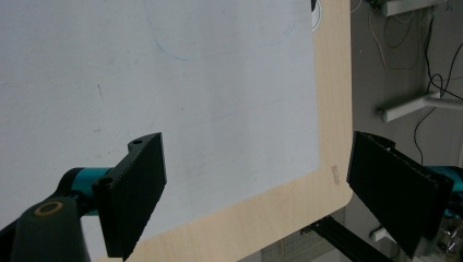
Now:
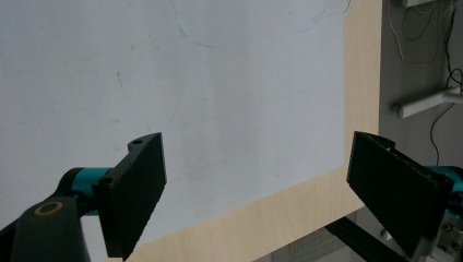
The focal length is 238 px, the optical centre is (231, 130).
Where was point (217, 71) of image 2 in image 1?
[194, 83]
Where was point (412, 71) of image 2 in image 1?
[394, 77]
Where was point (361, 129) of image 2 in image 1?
[336, 134]
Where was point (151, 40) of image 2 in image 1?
[130, 55]
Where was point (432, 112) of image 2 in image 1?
[415, 116]
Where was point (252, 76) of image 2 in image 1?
[227, 87]
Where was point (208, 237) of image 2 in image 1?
[189, 239]
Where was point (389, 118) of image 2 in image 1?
[373, 122]
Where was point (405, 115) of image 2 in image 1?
[389, 118]
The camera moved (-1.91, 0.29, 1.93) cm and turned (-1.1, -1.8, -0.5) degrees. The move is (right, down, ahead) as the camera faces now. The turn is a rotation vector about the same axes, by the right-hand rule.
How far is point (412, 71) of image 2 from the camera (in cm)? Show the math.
Match in image 1: (394, 77)
Lens distortion: small
Without the rotation = (394, 77) rotated by (1.1, 1.8, 0.5) degrees = (406, 72)
Disparity in x = 406 - 412 = -6 px, too small to triangulate
Depth by eye: about 158.8 cm
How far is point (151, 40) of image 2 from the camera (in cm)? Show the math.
Match in image 1: (130, 55)
Lens distortion: small
Without the rotation = (130, 55) rotated by (1.1, 1.8, 0.5) degrees = (139, 50)
Disparity in x = 139 - 151 = -12 px
Pixels from centre = 139 - 231 = -92 px
Depth = (focal length * move right - pixels from centre * move ahead) / disparity = (238 * (-1.91) - (-92) * 1.93) / (-12) = (-454.58 - (-177.56)) / (-12) = -277.02 / (-12) = 23.1 cm
